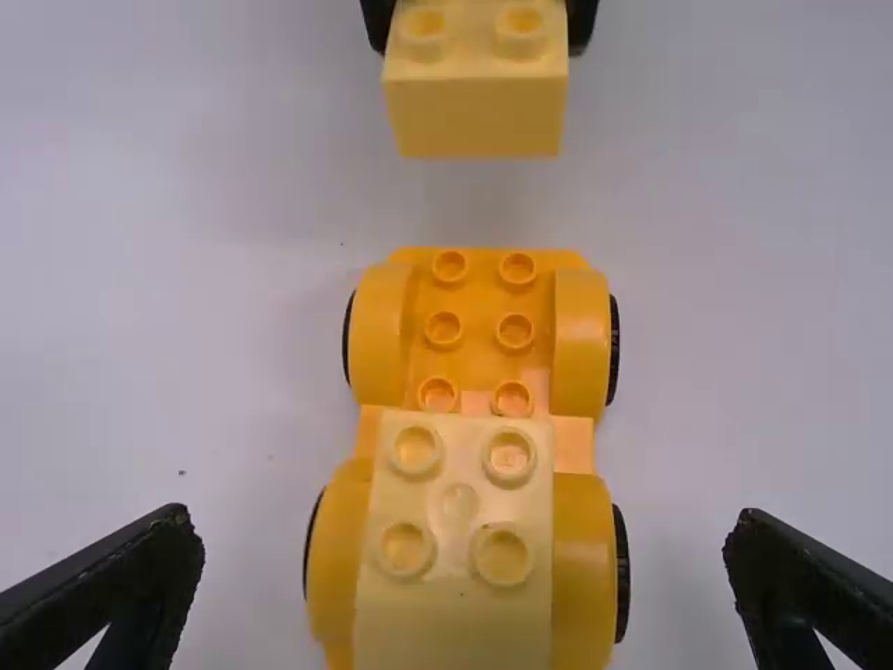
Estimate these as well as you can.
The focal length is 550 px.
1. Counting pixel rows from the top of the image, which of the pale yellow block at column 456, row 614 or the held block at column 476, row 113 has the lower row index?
the held block
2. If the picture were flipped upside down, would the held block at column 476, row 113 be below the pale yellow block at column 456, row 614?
yes
